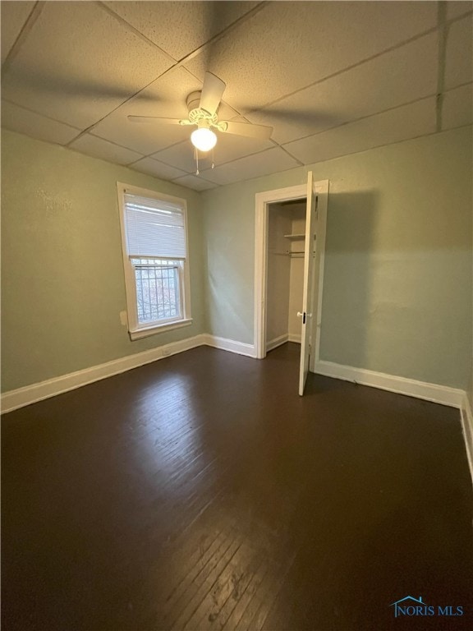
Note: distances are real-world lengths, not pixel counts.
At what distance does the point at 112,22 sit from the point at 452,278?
2.95 meters

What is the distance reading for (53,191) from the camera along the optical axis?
238cm

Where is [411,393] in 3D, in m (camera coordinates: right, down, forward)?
(1.81, 0.81, 2.49)

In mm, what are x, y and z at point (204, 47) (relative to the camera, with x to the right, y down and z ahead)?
(-170, -1407, 1268)

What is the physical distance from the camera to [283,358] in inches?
144

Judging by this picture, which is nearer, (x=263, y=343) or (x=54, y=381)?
(x=54, y=381)

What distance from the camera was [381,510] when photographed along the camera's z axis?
4.44 feet

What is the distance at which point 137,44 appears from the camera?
4.11 feet

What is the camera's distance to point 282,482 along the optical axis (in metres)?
1.53

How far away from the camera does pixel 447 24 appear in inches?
44.8

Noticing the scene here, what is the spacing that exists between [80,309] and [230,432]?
2097mm

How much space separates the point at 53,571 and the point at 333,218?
3362mm

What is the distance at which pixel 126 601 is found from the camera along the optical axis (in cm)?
98

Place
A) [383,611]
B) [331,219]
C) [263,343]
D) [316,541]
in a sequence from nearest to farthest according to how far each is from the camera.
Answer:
[383,611], [316,541], [331,219], [263,343]

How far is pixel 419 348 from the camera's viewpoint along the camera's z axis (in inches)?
95.0

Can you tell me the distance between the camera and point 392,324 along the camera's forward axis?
253cm

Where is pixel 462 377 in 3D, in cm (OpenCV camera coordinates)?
(210, 58, 224)

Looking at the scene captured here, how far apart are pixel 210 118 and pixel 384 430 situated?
2.70 m

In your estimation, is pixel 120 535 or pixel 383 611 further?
pixel 120 535

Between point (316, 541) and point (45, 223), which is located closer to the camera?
point (316, 541)

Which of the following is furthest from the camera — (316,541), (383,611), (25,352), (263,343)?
(263,343)

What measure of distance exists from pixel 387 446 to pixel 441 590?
876 mm

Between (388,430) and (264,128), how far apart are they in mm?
2526
